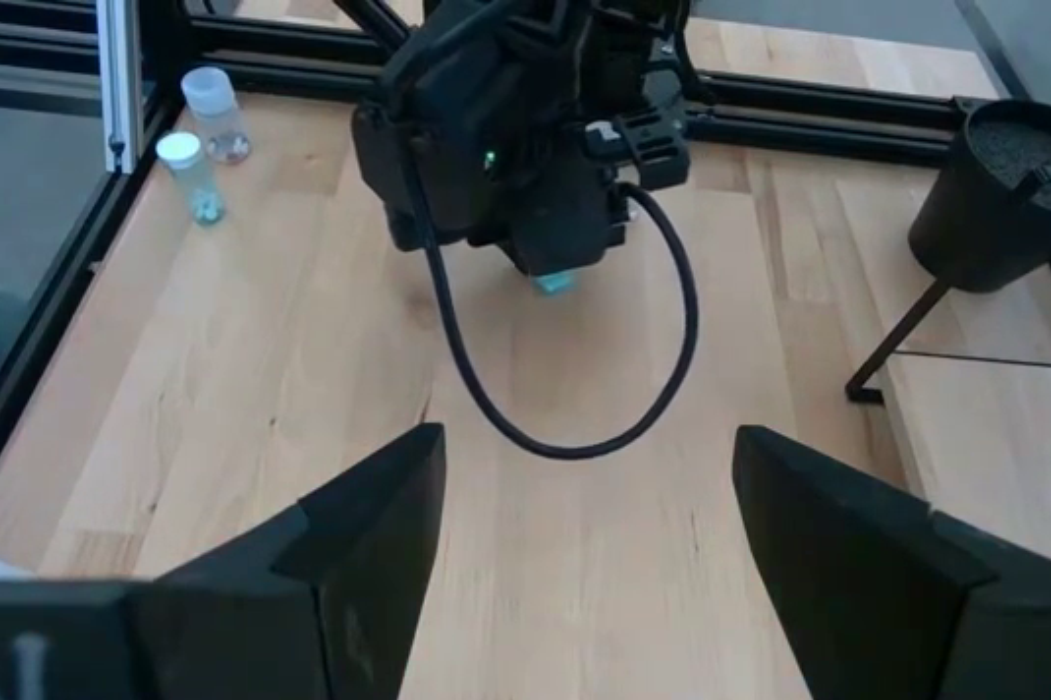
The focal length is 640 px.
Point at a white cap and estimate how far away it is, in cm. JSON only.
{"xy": [205, 85], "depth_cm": 46.0}
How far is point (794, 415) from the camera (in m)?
0.418
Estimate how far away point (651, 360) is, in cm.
43.1
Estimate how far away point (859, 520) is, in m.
0.073
